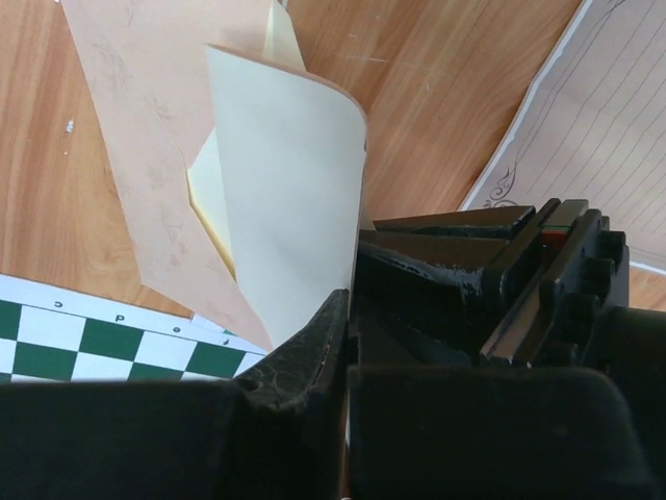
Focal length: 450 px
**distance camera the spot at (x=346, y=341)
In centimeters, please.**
~10.3 cm

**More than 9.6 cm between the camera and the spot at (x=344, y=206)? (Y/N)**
Y

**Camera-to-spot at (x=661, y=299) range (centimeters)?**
~36.1 cm

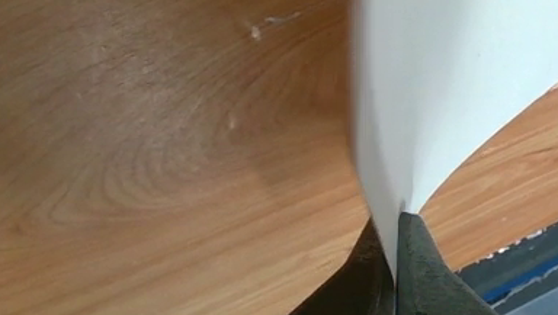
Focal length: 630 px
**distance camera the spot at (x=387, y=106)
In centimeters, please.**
~12.9 cm

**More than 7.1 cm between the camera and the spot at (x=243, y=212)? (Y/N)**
Y

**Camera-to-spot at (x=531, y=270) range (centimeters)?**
~33.7 cm

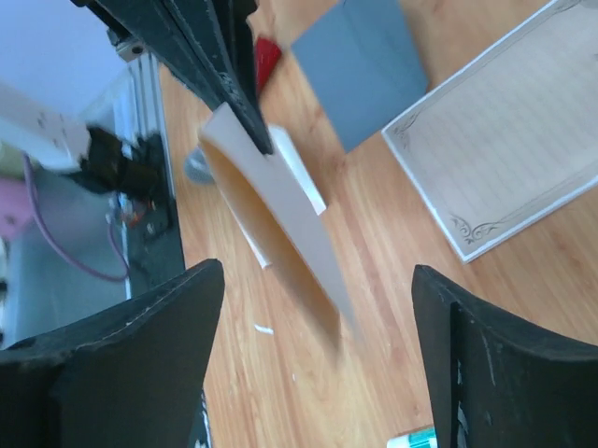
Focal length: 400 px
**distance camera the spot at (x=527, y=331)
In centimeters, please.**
~7.8 cm

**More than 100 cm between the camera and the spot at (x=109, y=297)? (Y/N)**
N

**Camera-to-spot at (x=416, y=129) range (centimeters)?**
~43.4 cm

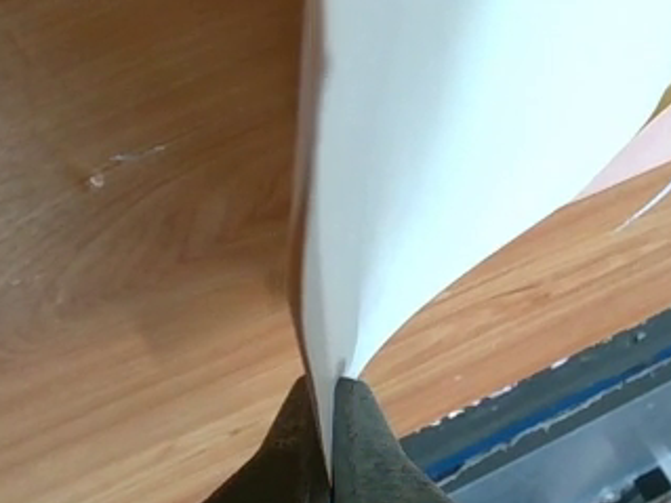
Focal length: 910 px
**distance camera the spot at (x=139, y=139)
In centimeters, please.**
~11.3 cm

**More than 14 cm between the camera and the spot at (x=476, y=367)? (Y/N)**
Y

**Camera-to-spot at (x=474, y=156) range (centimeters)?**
~13.9 cm

